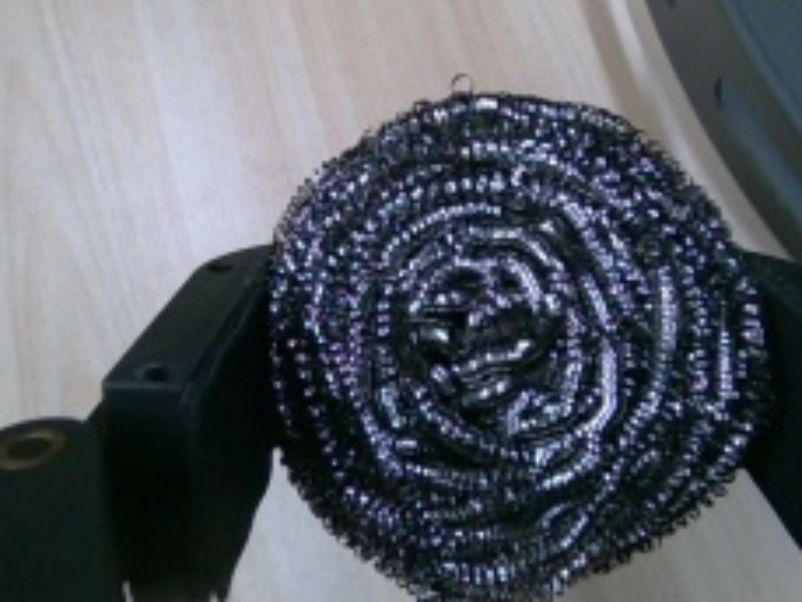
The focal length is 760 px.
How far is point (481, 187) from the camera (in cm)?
7.3
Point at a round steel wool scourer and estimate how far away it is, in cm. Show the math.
Location: (523, 351)
Edges: (393, 121), (615, 565)
Span in pixels = √((615 − 393)² + (565 − 121)²) = 496 px
Actual span ≈ 4.8 cm
Depth = focal length × actual span ÷ span in pixels = 760 × 4.8 ÷ 496 = 7.4 cm
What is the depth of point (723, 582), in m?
0.163
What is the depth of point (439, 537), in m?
0.071
